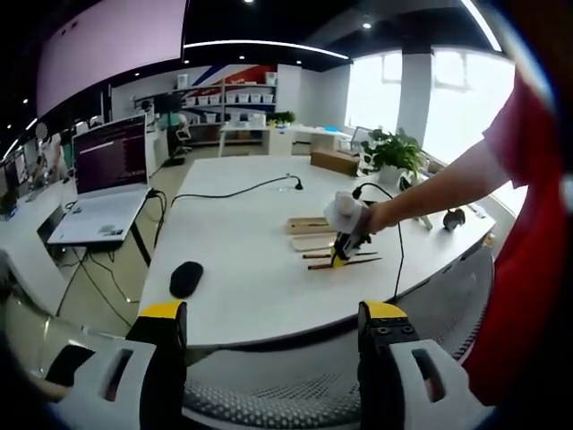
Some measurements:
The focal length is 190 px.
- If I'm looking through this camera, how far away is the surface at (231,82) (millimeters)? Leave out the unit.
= 4720
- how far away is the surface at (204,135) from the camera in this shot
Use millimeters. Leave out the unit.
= 5104
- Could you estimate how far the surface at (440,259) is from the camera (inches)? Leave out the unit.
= 18.8
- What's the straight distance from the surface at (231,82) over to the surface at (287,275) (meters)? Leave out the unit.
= 6.288
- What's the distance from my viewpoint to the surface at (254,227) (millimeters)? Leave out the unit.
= 580
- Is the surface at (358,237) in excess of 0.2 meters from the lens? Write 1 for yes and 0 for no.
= 1
